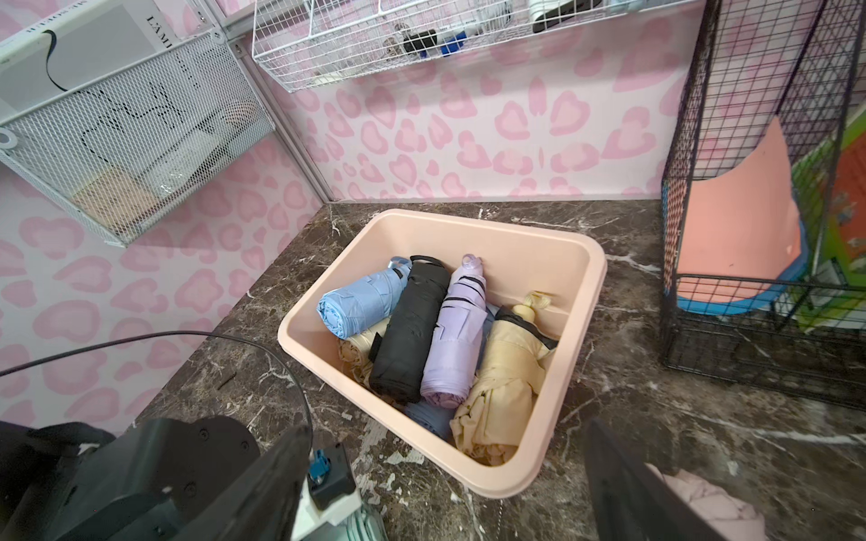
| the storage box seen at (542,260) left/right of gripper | Right |
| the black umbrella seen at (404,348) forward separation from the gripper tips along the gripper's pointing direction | 19.9 centimeters |
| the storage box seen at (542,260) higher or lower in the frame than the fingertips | Higher |
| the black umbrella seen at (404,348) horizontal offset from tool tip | Left 3.4 centimeters |
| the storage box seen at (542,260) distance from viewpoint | 31.8 centimeters |
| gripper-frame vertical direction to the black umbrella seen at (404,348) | Down |
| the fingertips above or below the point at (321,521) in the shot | Above |
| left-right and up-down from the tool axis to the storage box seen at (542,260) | Right 11.2 centimeters; down 4.4 centimeters |
